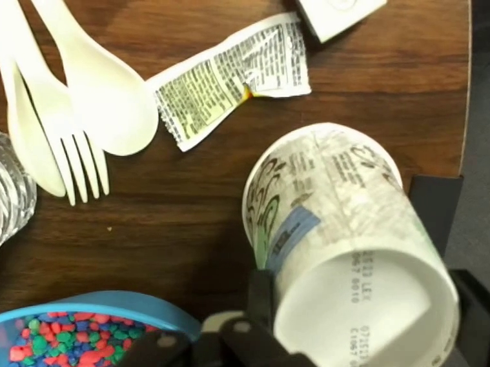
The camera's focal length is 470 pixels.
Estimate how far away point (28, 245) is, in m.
0.265
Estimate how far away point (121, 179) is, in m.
0.253
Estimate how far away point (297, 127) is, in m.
0.246
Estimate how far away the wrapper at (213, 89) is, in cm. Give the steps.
Actual size ~ 7.9 cm
Edge pixels: (159, 115), (304, 47)
Size in pixels = sqrt((304 - 159)**2 + (115 - 47)**2) = 160 px
Distance from the camera = focal length * actual size / size in pixels = 470 * 7.9 / 160 = 23.2 cm
